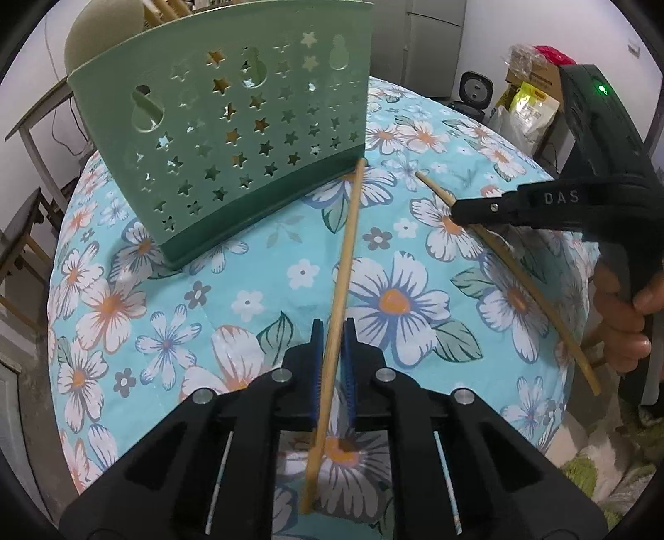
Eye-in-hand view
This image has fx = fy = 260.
Tell me if the wooden chopstick @ (342, 269) is beyond 0.25 m from the camera.
a. No
b. Yes
=> a
How far does the wooden chopstick @ (342, 269) sit from the green utensil holder @ (232, 137)?
a. 0.679 m
b. 0.099 m
c. 0.188 m
d. 0.357 m
=> b
depth from camera for the spot at pixel (279, 119)
a. 0.134 m
b. 0.031 m
c. 0.279 m
d. 0.064 m
=> a
How far would I have to move to get from the spot at pixel (387, 313) to the spot at pixel (279, 119) in a straight line?
a. 0.210 m
b. 0.129 m
=> b
